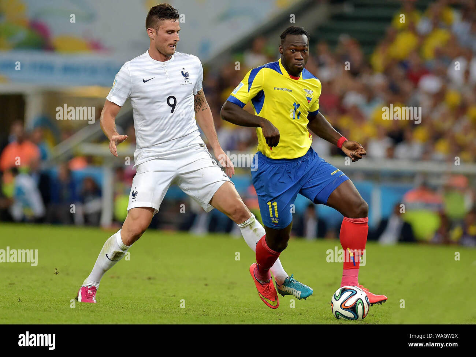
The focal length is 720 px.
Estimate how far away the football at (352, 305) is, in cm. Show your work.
Edges: (330, 303), (369, 303)
Physical size ≈ 31.9 cm
Apparent size = 369 - 330 = 39 px
Depth = focal length * physical size / apparent size = 720 * 31.9 / 39 = 588.9 cm
